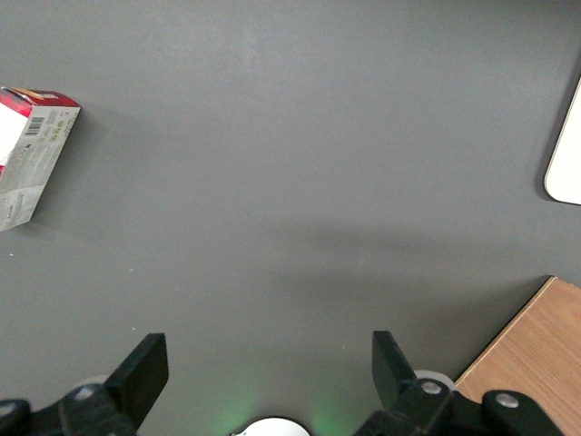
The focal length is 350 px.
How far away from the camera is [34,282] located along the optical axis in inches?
23.65

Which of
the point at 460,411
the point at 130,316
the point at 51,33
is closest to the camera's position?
the point at 460,411

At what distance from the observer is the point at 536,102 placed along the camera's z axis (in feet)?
1.66

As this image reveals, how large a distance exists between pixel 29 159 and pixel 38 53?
0.16m

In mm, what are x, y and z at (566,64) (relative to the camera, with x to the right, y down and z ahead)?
(382, -222, 491)

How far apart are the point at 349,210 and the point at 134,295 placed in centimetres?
39.1

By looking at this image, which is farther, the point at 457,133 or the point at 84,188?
the point at 84,188

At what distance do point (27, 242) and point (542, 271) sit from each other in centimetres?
85.0

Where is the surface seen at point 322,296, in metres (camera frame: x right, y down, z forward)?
(0.050, 0.124, 0.592)

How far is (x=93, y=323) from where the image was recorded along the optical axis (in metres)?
0.62

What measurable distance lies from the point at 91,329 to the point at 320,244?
43.6cm

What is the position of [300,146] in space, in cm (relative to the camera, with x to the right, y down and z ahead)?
(1.0, -11.4, 52.8)

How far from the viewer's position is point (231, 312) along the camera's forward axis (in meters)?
0.60

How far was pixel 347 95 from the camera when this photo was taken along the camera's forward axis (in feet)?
1.67

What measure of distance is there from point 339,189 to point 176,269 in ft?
0.98

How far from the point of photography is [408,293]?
586 millimetres

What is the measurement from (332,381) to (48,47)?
27.40 inches

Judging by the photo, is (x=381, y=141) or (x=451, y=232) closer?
(x=381, y=141)

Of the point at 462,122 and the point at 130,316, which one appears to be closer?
the point at 462,122

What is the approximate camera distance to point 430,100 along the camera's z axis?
0.51 m

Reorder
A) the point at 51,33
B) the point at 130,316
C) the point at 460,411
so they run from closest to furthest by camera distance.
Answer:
1. the point at 460,411
2. the point at 51,33
3. the point at 130,316

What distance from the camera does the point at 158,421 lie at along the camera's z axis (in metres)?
0.67

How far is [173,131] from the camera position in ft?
1.73
